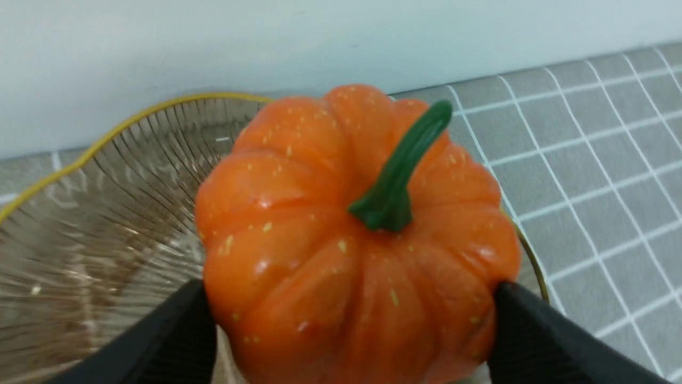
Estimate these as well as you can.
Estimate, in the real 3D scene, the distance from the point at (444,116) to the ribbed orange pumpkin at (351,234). 3.3 centimetres
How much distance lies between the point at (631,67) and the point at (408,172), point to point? 43.4 centimetres
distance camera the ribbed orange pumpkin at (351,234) 9.9 centimetres
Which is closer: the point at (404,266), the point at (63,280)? The point at (404,266)
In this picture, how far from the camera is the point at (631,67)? 44.0 centimetres
